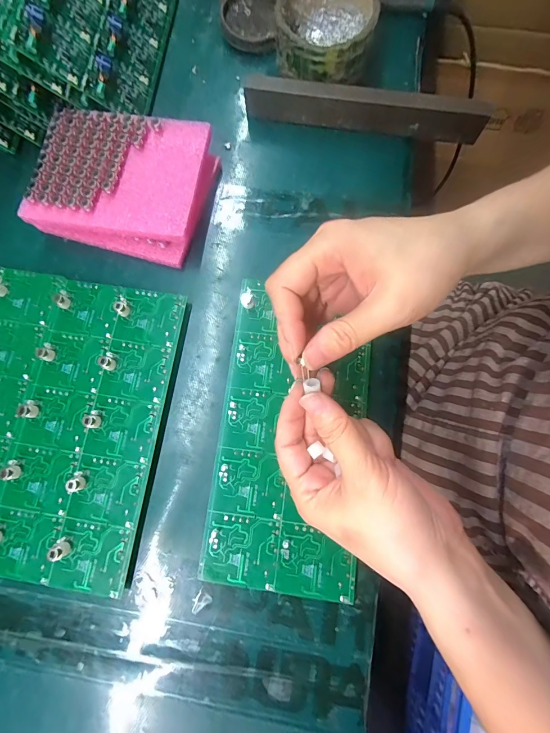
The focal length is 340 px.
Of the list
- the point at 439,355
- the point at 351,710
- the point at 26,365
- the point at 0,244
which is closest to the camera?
the point at 351,710

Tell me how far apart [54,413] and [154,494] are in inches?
3.95

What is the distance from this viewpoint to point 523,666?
17.2cm

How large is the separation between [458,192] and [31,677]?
1.085 metres

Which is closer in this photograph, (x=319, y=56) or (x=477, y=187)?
(x=319, y=56)

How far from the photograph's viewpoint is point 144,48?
333mm

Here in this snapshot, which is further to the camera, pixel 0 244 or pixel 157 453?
pixel 0 244

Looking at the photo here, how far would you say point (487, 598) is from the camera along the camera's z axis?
17.5 cm

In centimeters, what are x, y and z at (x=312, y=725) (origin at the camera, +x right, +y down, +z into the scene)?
(2.5, 23.5, 22.4)

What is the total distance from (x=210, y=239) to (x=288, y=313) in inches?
6.46

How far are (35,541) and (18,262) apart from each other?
234 millimetres

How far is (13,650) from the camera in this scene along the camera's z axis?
0.239 metres

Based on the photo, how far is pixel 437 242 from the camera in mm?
174

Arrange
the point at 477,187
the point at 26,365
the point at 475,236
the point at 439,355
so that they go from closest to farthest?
the point at 475,236 < the point at 26,365 < the point at 439,355 < the point at 477,187

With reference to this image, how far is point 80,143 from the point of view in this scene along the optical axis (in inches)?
11.37

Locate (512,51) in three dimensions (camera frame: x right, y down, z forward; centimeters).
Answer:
(59.2, -78.6, 85.6)

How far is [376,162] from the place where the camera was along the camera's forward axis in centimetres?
32.4

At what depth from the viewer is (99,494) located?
0.827ft

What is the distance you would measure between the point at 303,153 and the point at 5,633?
1.492 feet

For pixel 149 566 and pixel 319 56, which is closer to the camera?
pixel 149 566

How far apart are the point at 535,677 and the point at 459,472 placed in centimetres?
14.2

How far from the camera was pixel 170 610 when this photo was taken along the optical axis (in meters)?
0.241

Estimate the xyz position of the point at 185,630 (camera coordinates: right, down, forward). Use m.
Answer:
(-0.062, 0.185, 0.240)
